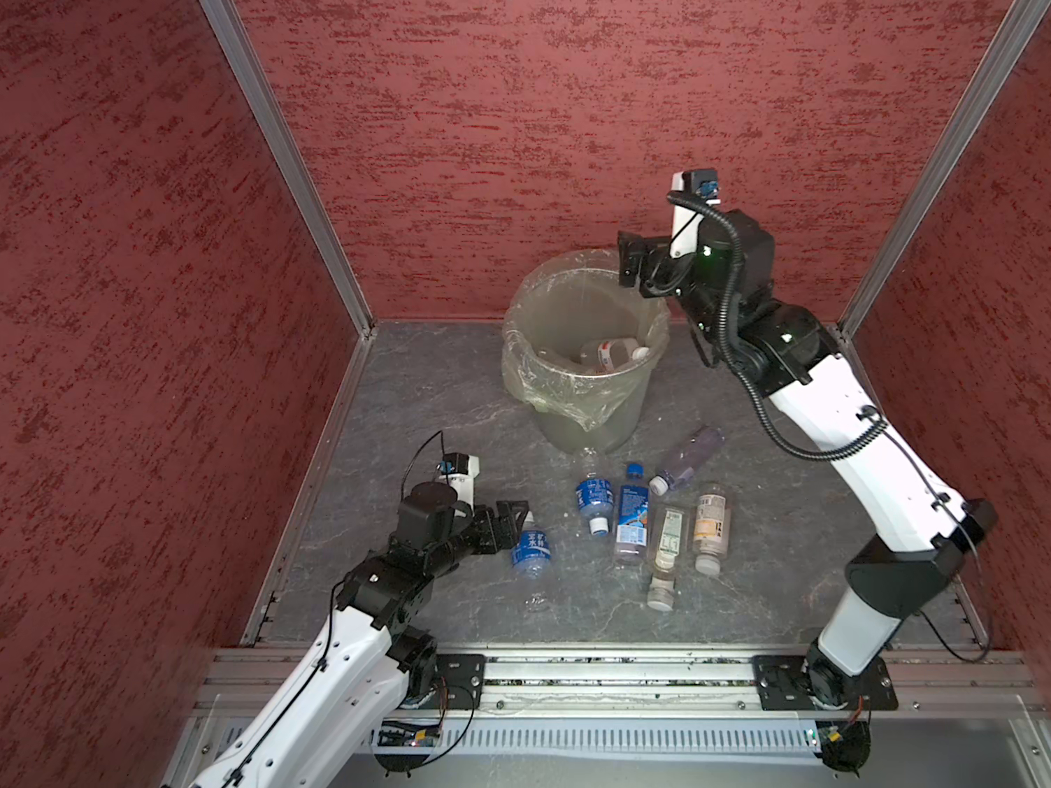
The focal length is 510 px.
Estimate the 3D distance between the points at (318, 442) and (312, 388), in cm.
11.9
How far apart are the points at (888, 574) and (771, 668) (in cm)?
39.4
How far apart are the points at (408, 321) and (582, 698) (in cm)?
89.4
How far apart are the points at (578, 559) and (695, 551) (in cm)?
20.1
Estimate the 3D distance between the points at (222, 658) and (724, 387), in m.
1.022
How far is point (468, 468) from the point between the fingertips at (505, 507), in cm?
11.6
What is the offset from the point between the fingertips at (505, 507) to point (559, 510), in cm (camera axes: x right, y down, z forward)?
8.1, 3.7, 12.0
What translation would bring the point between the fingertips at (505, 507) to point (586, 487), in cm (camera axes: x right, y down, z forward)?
13.0, -1.2, 8.4
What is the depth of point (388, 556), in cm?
61.6
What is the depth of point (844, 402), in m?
0.456
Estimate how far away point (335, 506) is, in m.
0.937
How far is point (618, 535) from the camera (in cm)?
84.1
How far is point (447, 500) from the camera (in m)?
0.628
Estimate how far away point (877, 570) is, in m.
0.479
